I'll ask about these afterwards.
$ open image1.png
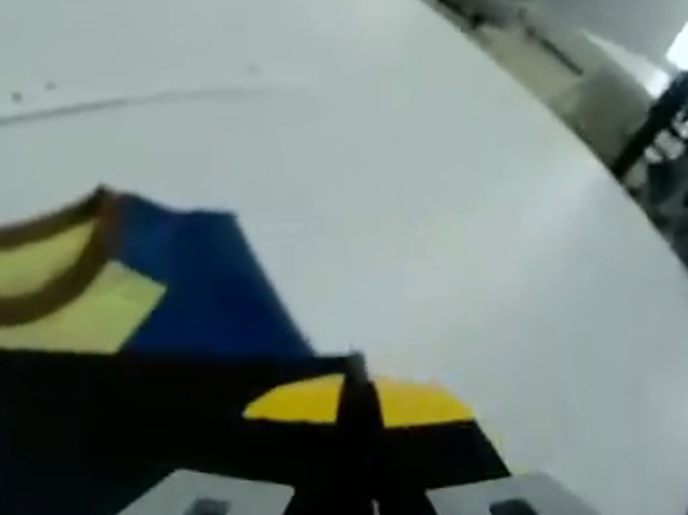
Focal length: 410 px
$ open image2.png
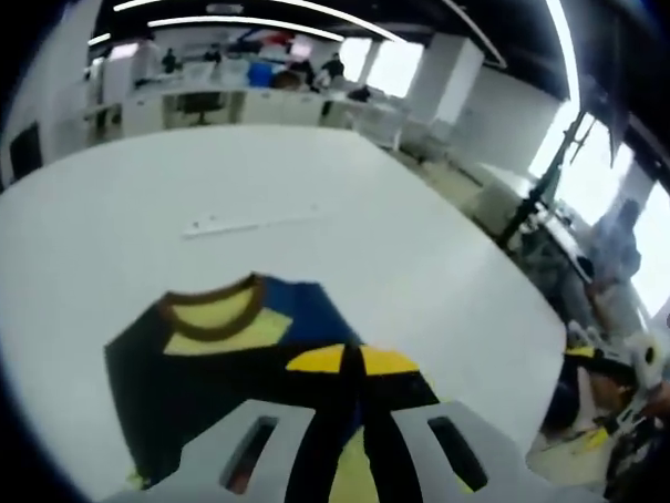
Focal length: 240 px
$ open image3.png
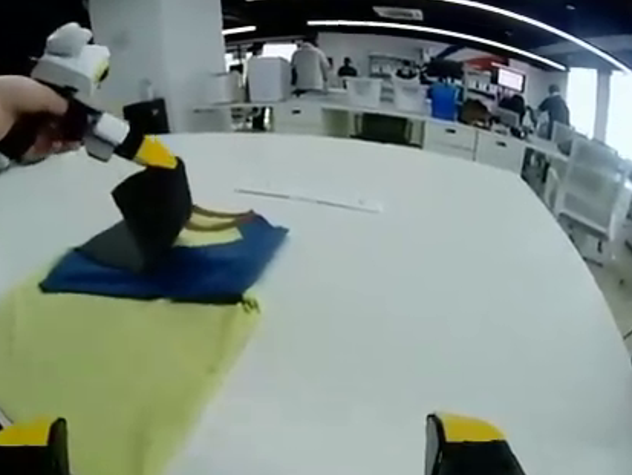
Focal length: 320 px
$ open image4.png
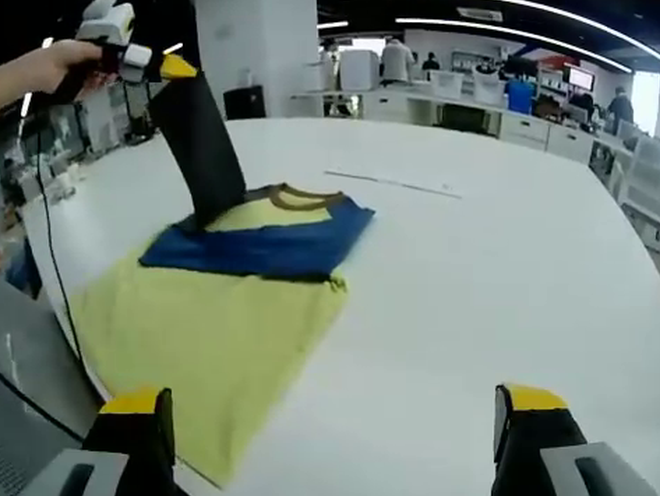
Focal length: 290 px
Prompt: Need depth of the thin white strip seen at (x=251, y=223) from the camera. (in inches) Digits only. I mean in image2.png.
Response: 15.2

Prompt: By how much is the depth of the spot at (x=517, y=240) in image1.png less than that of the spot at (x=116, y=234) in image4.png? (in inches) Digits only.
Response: 5.5

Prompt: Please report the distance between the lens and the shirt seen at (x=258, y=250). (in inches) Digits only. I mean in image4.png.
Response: 15.2

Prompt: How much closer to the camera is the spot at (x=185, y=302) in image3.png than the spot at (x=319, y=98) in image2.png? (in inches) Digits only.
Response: 65.1

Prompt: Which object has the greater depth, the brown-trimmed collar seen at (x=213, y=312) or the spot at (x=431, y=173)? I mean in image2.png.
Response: spot at (x=431, y=173)

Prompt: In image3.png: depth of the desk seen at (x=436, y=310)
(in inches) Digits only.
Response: 13.6

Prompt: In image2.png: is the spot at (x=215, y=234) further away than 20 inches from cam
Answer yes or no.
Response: No.

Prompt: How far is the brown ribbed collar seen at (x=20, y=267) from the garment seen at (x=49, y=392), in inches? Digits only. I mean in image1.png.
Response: 3.1

